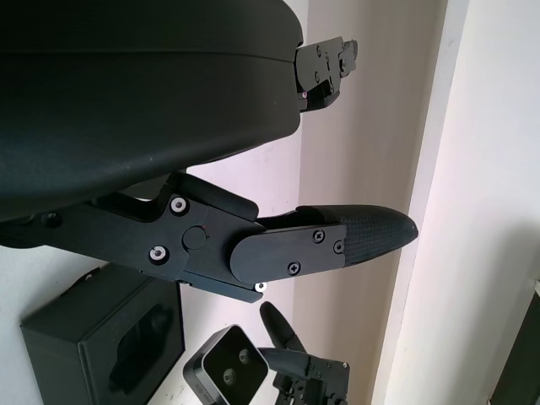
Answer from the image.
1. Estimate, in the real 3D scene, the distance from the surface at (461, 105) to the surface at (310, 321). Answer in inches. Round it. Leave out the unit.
18
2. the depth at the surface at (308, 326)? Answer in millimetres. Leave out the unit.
648
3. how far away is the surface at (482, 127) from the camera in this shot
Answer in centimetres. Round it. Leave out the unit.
44
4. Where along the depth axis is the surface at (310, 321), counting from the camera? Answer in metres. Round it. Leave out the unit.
0.64
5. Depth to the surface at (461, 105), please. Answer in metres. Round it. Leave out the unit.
0.44
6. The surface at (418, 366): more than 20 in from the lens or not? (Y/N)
Y
